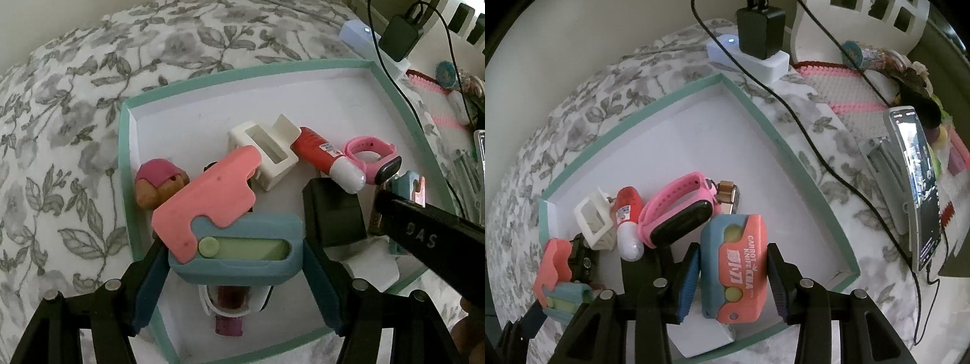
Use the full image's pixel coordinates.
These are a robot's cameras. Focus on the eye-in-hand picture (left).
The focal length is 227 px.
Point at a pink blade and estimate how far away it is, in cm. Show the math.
Position in the image: (209, 201)
Opposite edges: (195, 178), (231, 224)
Size in the image = √((231 - 195)² + (224 - 178)²) = 58 px
True size ≈ 2.9 cm
Distance from the camera = focal length · true size / size in the image = 227 · 2.9 / 58 = 11.3 cm
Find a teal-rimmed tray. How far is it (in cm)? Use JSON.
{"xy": [125, 135], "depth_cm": 17.5}
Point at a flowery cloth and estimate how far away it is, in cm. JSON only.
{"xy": [51, 149], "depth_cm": 19.9}
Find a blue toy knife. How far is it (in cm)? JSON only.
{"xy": [235, 249], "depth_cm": 10.4}
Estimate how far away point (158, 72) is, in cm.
23.0
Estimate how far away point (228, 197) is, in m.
0.110
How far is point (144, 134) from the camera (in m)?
0.200
